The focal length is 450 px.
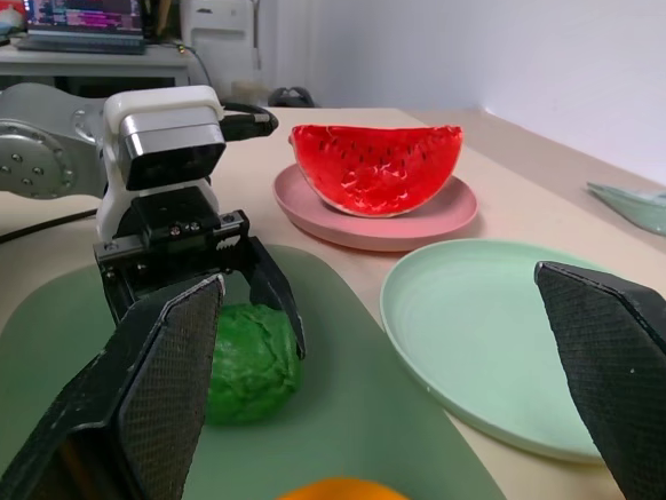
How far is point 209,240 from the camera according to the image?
0.23 metres

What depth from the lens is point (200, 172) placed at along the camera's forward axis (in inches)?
8.77

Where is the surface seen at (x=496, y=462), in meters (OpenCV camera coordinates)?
(0.076, 0.099, 0.205)

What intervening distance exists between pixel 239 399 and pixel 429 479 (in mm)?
92

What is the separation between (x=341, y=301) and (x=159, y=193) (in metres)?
0.14

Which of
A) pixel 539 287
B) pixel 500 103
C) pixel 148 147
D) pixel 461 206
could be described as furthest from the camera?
pixel 500 103

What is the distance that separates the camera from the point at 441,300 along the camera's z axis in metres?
0.31

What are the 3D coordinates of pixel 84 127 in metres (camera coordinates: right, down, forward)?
(-0.145, -0.071, 0.260)

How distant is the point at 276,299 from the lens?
235 millimetres

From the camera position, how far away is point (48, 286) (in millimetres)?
294

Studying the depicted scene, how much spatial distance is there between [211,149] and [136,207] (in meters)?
0.05

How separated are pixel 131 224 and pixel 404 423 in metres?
0.17

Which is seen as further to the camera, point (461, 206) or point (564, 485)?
point (461, 206)

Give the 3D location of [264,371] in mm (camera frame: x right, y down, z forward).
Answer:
(-30, 54, 197)

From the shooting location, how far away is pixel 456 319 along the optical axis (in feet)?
0.97

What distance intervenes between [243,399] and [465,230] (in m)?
0.29

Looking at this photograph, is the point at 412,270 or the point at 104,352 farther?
the point at 412,270

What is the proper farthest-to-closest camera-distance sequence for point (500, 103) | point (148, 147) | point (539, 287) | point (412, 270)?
point (500, 103) > point (412, 270) > point (148, 147) > point (539, 287)

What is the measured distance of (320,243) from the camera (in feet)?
1.25

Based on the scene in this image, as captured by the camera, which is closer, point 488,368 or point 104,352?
point 104,352

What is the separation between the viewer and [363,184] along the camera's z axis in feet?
1.36

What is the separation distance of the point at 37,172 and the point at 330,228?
20.1 cm

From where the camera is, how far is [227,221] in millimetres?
240
